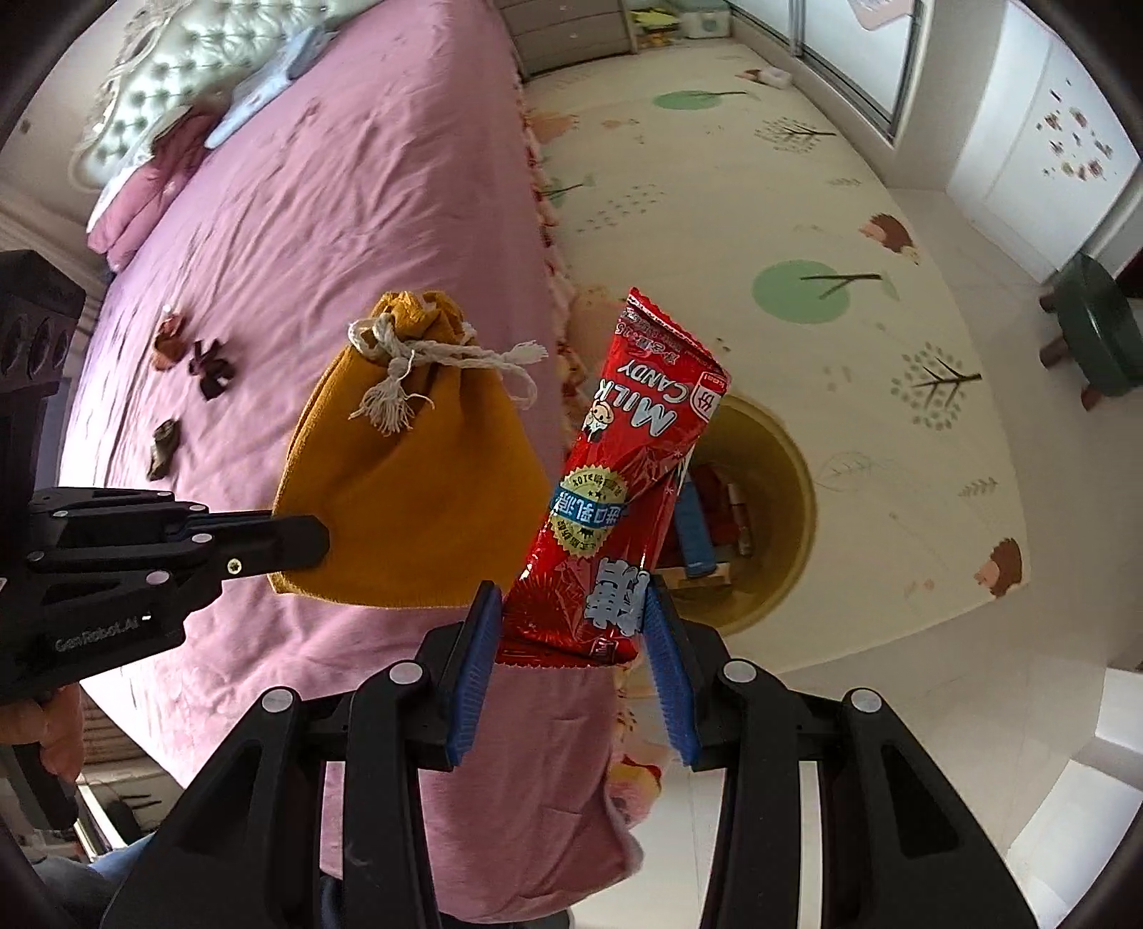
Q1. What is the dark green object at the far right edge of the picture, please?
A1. It is a small, low stool with brown legs.

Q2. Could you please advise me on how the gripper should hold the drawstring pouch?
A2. Grip the fabric firmly but gently, keeping the loose cord ends clear of the jaws.

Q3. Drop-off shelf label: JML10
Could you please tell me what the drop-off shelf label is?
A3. The drop-off shelf label is JML10.

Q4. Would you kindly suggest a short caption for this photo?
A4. Robot grippers tidying a bedroom

Q5. Which is further into the scene, the patterned floor mat at (x=822, y=215) or the yellow bin at (x=786, y=494)?
A5. patterned floor mat

